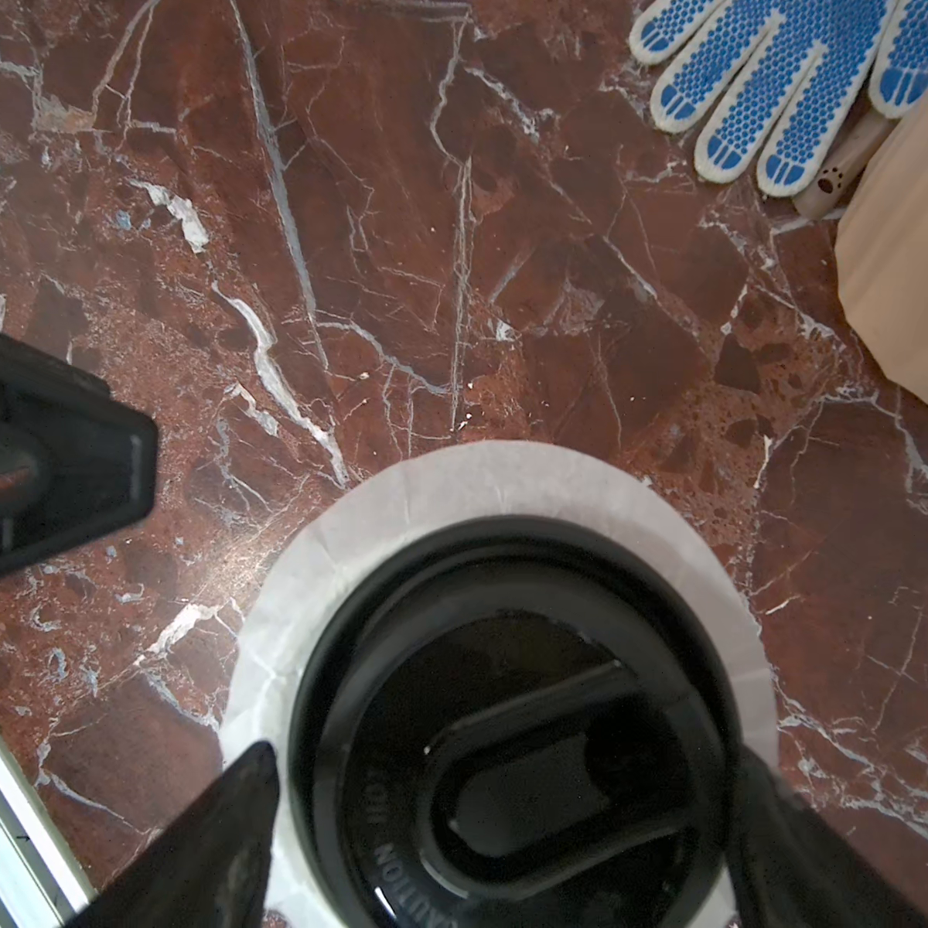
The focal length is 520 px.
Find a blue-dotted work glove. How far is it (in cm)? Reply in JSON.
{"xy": [790, 52], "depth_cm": 28.2}
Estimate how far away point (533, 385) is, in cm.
28.3
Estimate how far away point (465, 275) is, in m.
0.29
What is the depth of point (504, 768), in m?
0.09
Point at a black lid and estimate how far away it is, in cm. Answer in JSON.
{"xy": [512, 748], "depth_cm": 9.0}
